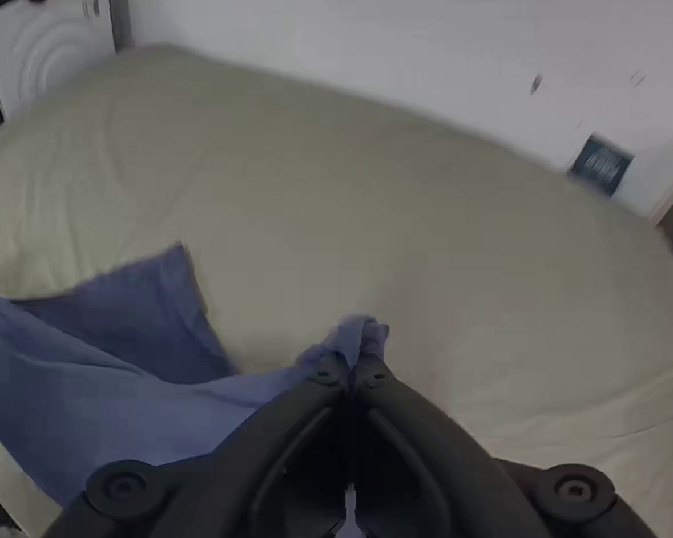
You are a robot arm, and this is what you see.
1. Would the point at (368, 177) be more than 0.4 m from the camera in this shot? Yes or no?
Yes
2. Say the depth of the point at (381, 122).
Approximately 0.730 m
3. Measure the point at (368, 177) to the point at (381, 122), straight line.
Approximately 0.237 m
